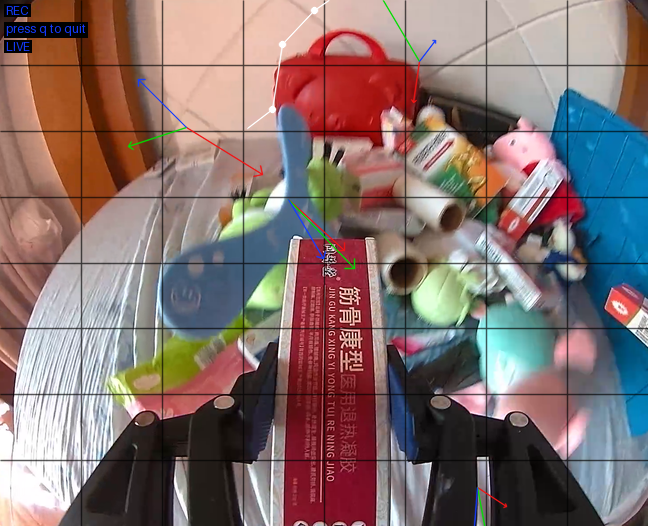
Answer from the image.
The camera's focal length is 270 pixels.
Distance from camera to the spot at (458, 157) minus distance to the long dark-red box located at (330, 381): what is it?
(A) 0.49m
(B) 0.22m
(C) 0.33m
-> (B)
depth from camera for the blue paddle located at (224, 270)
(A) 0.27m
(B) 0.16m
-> (B)
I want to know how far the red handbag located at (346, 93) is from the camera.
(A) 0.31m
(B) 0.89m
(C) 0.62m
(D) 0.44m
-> (D)
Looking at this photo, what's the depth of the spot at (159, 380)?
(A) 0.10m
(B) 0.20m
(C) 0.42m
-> (B)
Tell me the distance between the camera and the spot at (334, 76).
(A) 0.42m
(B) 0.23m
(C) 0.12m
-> (A)
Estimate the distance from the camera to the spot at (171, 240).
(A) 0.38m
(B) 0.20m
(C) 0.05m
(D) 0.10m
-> (A)
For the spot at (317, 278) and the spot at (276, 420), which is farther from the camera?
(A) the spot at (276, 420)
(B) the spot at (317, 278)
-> (B)
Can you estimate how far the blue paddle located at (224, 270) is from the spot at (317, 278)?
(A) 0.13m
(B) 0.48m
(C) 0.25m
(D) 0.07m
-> (D)
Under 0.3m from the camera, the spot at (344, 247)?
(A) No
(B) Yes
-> (B)
